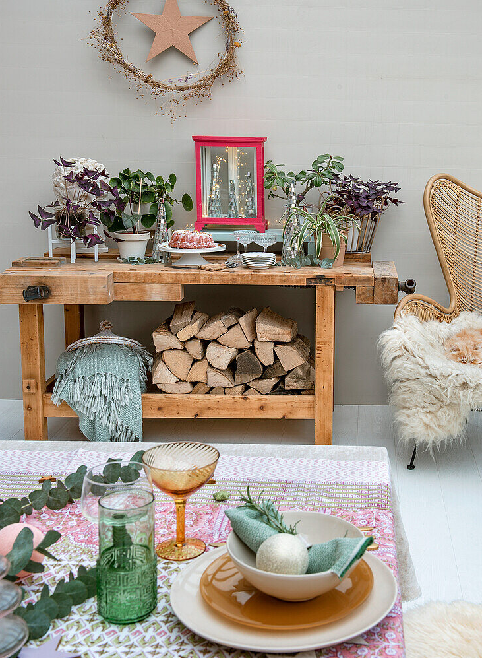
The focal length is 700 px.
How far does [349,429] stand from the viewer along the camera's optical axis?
3.08 meters

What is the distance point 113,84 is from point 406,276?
1631mm

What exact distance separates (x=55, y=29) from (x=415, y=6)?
1627mm

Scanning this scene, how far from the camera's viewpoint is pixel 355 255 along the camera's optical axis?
121 inches

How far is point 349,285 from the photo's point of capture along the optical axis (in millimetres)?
2630

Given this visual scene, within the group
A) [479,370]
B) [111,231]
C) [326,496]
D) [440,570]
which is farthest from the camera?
[111,231]

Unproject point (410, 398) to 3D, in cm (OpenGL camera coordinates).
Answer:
(61, -25, -252)

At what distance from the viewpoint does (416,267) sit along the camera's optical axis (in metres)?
3.30

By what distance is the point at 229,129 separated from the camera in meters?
3.25

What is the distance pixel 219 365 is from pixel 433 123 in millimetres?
1504

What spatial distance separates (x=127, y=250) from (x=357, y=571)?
222 cm

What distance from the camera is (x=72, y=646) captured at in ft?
2.78

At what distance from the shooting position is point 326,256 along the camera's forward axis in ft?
9.40

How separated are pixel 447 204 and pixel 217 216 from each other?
1022mm

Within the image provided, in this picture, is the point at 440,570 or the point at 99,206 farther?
the point at 99,206

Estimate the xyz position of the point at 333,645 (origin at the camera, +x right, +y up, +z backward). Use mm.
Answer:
(109, -371, -819)

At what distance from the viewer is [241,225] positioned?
10.4 ft

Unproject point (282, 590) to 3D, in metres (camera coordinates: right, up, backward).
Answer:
(0.05, -0.32, -0.85)

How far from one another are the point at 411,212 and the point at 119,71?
4.90ft

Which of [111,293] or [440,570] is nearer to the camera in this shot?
[440,570]

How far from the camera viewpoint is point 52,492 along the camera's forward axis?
1216 mm

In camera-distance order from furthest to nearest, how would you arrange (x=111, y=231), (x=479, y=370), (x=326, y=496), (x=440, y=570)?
1. (x=111, y=231)
2. (x=479, y=370)
3. (x=440, y=570)
4. (x=326, y=496)

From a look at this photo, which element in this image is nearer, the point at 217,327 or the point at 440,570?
the point at 440,570
